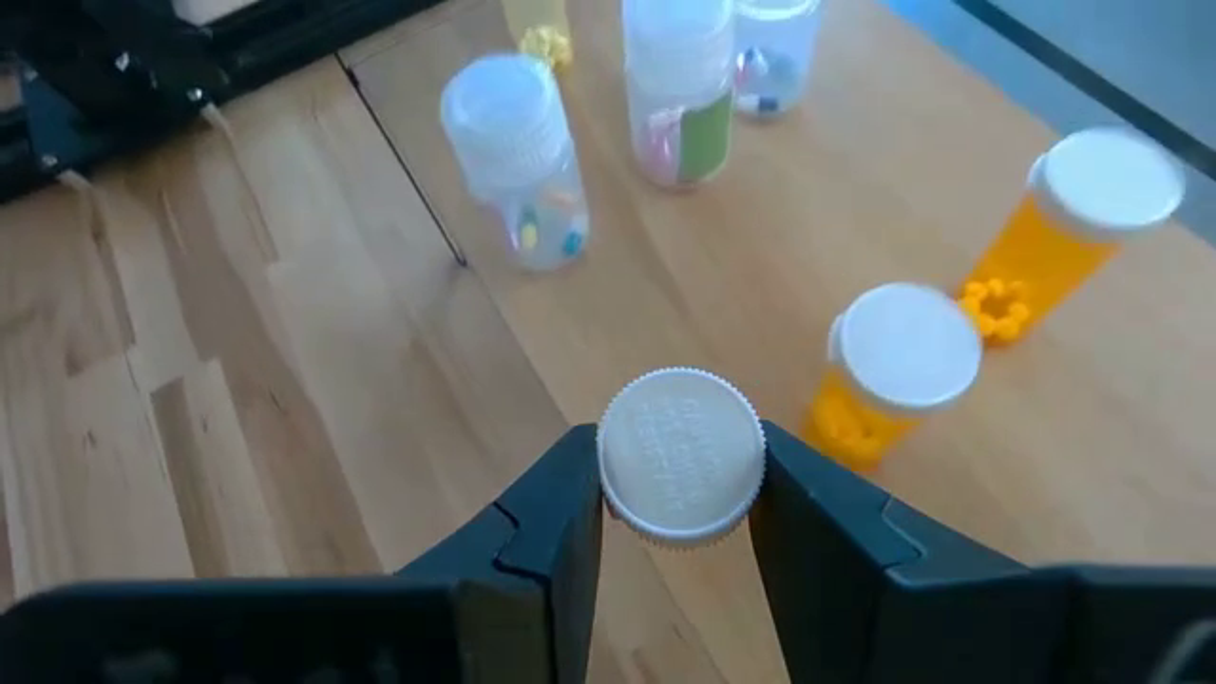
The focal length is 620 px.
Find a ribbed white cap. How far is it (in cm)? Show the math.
Location: (681, 453)
Opposite edges: (681, 367), (681, 544)
Size in pixels = 544 - 367 = 177 px
True size ≈ 2.6 cm
Depth = focal length × true size / size in pixels = 620 × 2.6 / 177 = 9.1 cm
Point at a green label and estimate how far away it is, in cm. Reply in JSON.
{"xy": [705, 139], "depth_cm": 19.8}
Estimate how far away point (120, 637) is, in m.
0.035
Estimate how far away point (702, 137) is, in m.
0.196
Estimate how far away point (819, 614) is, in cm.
7.3
